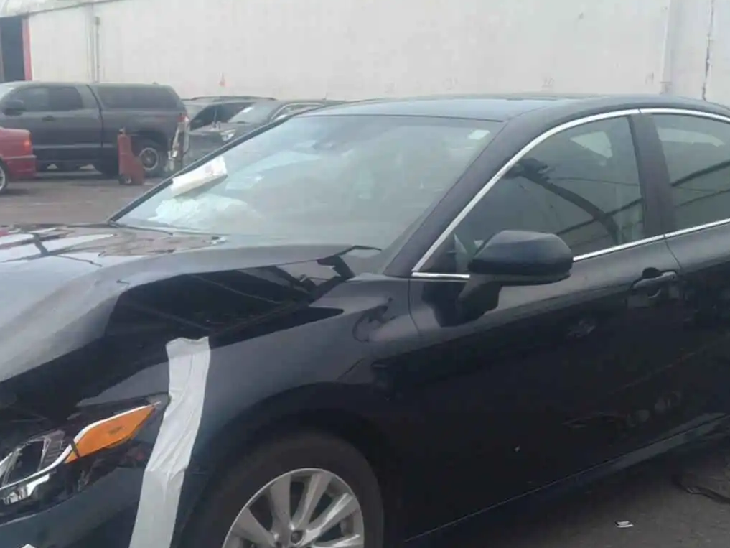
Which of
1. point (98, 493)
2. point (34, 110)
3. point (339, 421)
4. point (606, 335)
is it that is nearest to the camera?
point (98, 493)

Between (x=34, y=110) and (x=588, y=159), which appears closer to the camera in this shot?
(x=588, y=159)

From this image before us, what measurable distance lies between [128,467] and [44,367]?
343 millimetres

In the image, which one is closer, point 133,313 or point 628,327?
point 133,313

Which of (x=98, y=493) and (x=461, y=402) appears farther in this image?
(x=461, y=402)

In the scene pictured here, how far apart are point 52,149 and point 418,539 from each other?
18.3 m

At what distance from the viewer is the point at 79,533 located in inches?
109

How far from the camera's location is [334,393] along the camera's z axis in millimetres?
3291

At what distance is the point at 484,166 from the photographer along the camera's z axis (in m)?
4.00

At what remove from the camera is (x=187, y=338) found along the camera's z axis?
3090mm

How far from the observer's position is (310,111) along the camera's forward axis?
16.3 ft

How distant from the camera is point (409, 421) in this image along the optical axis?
3.53 metres

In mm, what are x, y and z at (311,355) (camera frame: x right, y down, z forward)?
(-153, 231, 3272)

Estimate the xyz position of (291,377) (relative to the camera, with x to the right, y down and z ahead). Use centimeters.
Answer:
(-20, 29, 319)

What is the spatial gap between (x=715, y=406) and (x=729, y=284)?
1.66 ft

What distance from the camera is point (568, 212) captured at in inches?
166

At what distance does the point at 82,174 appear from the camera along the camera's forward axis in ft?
76.7

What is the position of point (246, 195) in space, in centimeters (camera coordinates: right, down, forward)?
(-45, -29, 438)

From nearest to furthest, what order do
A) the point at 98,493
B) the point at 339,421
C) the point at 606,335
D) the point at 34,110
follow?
the point at 98,493, the point at 339,421, the point at 606,335, the point at 34,110

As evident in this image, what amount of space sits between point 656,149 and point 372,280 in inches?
65.0

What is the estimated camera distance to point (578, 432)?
4115 millimetres

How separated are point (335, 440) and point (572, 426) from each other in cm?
110

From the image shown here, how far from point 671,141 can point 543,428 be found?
57.5 inches
